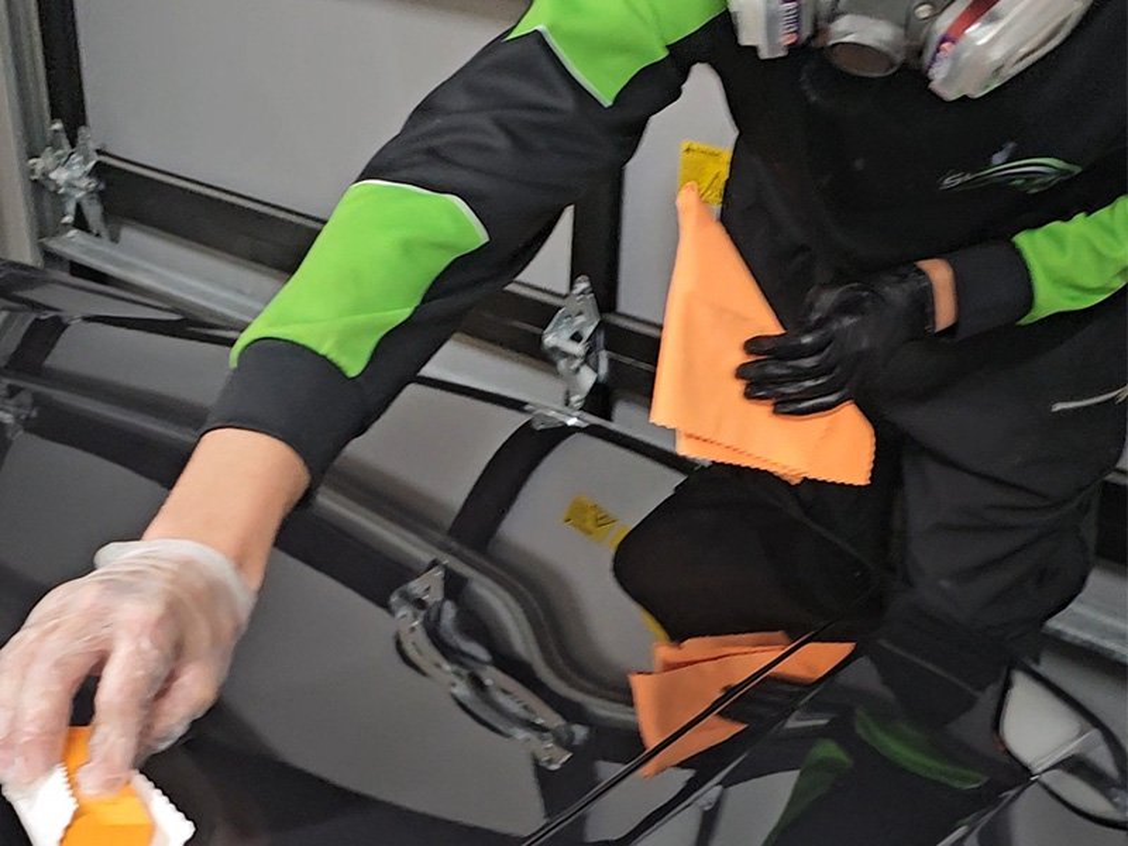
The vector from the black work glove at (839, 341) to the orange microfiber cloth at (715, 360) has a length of 0.13 m.
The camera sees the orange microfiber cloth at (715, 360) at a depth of 1.49 m.
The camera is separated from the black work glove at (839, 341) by 1.56 m.
